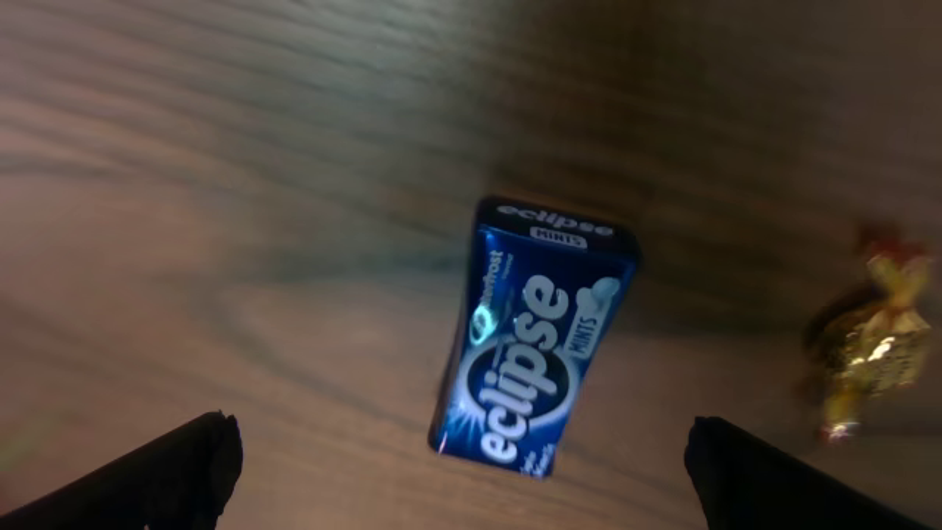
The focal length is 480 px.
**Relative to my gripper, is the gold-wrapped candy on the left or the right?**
right

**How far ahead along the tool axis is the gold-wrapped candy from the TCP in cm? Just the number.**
3.1

